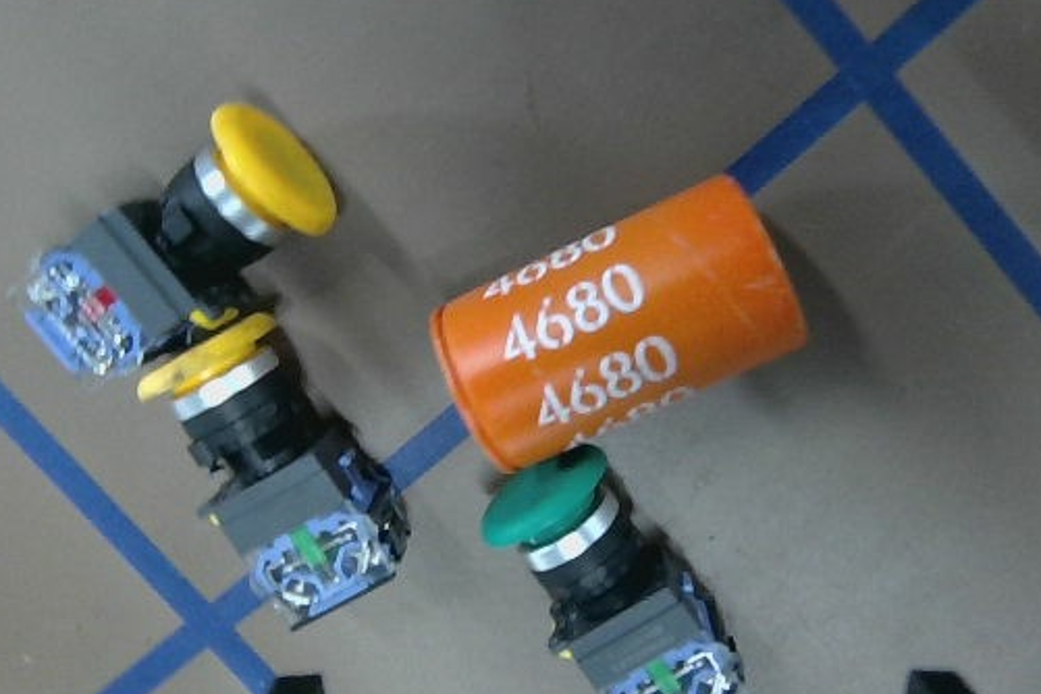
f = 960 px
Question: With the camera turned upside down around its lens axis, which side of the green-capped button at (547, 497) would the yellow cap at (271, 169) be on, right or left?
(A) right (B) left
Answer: A

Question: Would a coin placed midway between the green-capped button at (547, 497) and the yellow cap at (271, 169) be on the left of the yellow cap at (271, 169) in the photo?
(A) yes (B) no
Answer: B

